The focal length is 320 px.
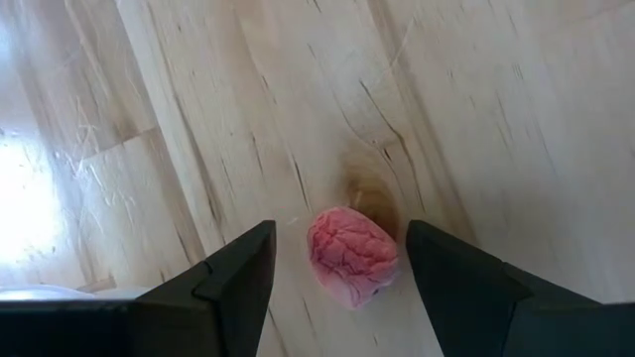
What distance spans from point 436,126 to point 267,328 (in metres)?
0.10

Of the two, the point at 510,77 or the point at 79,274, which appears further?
the point at 79,274

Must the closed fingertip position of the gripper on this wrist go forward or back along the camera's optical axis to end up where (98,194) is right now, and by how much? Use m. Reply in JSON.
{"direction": "forward", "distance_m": 0.020}

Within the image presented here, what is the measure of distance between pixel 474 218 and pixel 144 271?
0.13m

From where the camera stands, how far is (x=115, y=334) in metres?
0.04

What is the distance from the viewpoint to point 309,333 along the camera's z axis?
0.12 meters

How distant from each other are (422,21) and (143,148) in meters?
0.11

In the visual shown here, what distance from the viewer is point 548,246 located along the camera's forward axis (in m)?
0.10

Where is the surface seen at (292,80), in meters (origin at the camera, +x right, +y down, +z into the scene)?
(-0.010, -0.035, 0.113)

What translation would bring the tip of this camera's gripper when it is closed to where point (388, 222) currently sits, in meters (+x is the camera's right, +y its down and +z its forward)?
(0.013, -0.005, 0.001)

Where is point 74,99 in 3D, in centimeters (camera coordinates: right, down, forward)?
(-9.9, -3.3, 12.8)

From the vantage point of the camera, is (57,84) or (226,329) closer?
(226,329)

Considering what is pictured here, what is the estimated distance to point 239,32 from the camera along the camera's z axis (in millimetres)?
115

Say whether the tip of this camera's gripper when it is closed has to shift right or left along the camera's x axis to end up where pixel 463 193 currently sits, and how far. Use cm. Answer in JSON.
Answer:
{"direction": "right", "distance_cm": 3.7}

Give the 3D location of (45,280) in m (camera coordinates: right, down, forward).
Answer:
(-0.119, 0.043, 0.138)

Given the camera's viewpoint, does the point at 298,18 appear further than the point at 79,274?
No

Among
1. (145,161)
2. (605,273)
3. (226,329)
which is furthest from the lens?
(145,161)

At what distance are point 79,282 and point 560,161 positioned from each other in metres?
0.19

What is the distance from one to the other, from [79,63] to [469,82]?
14.7 cm

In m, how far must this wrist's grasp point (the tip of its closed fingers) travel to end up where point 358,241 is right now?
0.009

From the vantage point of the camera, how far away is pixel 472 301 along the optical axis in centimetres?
7.2

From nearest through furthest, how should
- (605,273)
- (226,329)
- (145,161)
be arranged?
(226,329), (605,273), (145,161)

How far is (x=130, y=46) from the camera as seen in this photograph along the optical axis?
4.82 inches

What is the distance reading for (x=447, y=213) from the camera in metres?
0.11

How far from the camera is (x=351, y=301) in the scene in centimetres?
10.2

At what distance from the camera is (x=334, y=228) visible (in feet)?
0.34
